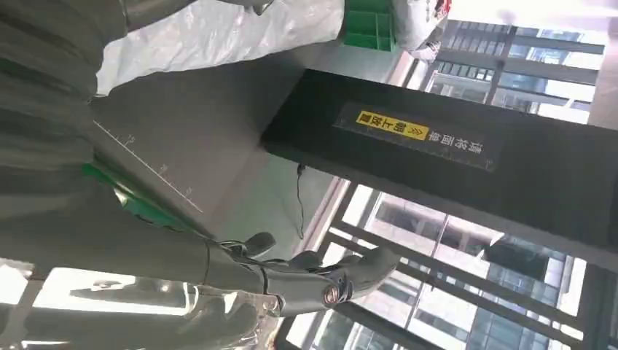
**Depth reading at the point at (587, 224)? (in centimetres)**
32.0

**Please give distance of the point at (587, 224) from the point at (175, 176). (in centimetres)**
43.9

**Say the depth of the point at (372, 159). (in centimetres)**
41.8

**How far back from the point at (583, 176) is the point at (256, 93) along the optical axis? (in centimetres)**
9.7

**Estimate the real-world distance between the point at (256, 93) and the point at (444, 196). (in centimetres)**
28.1

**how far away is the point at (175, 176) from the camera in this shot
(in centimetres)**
35.3

